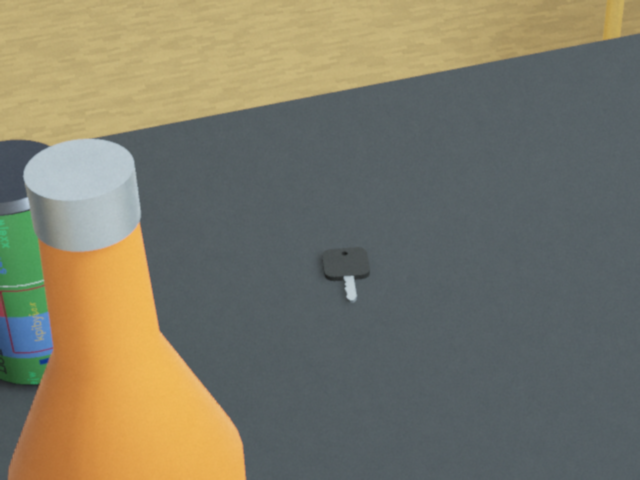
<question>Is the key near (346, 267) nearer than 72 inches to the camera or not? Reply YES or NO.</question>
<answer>YES</answer>
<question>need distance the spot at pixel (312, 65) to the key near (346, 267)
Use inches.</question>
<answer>78.0 inches</answer>
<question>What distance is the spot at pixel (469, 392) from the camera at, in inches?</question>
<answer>29.0 inches</answer>
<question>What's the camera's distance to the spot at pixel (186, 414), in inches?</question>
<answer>16.5 inches</answer>
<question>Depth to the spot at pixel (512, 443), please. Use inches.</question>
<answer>27.7 inches</answer>
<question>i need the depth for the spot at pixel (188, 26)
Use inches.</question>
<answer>114.6 inches</answer>
